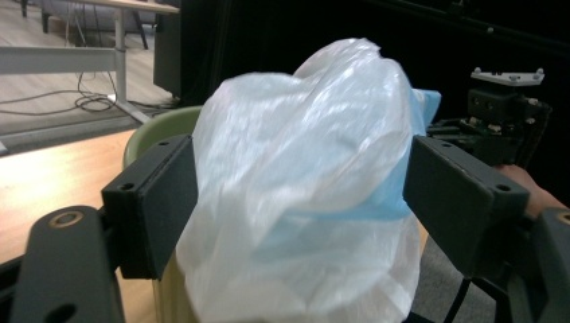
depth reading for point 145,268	0.08 m
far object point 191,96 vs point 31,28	point 31,28
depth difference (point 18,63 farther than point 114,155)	0.98 m
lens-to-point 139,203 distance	0.07 m
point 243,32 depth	1.59 m
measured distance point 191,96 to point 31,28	2.36 m
